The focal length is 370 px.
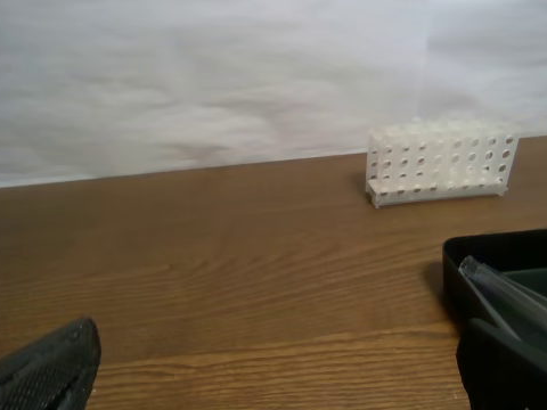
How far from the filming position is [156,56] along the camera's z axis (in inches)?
21.30

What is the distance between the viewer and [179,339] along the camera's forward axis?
1.046 feet

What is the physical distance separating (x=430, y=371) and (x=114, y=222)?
0.414 m

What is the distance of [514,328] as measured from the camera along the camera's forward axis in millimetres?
304

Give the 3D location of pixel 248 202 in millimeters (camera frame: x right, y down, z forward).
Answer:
(-34, -4, 521)

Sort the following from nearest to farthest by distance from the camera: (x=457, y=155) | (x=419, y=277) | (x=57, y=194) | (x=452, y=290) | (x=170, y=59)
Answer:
(x=452, y=290), (x=419, y=277), (x=457, y=155), (x=170, y=59), (x=57, y=194)

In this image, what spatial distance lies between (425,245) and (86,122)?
0.526 metres

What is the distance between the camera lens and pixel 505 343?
0.079 metres

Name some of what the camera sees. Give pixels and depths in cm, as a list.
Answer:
- tubes (530, 306): 31.9 cm
- tray (489, 246): 34.9 cm

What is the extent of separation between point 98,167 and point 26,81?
0.160 m

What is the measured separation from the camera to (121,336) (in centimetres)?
32.6

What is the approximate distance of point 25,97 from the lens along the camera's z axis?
0.555m

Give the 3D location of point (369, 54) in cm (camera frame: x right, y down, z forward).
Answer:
(14.8, -23.2, 56.6)

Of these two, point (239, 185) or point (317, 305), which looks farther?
point (239, 185)

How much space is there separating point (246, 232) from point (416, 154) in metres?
0.232

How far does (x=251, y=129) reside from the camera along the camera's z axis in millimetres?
611

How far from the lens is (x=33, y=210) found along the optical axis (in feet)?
1.788

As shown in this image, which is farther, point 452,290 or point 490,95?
point 490,95
